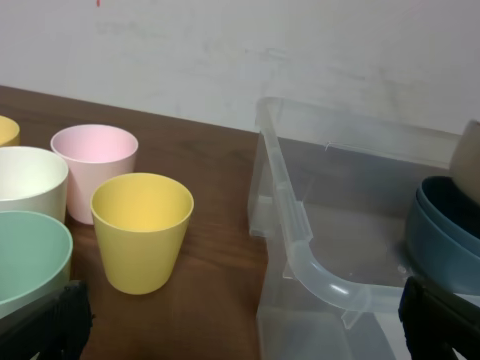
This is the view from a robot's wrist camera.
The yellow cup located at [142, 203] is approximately 7 centimeters in width.
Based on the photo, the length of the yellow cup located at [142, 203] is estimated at 10 centimeters.
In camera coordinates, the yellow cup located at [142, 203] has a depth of 29 centimeters.
